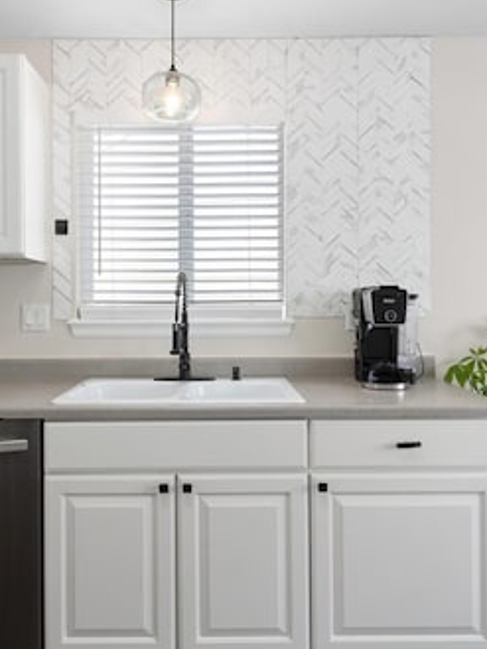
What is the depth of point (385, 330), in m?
2.54
